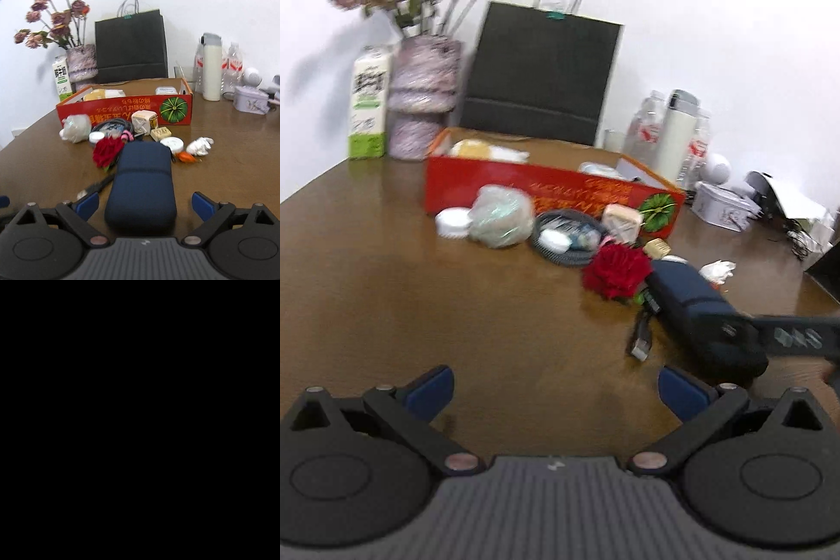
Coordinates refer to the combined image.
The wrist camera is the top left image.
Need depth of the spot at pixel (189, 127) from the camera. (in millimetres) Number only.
325
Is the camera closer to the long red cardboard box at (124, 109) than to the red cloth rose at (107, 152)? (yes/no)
No
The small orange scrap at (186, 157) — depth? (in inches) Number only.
8.8
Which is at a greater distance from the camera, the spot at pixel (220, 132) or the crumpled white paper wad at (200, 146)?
spot at pixel (220, 132)
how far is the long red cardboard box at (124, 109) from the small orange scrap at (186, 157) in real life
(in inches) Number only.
6.9
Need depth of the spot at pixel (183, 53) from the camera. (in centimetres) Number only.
54.7
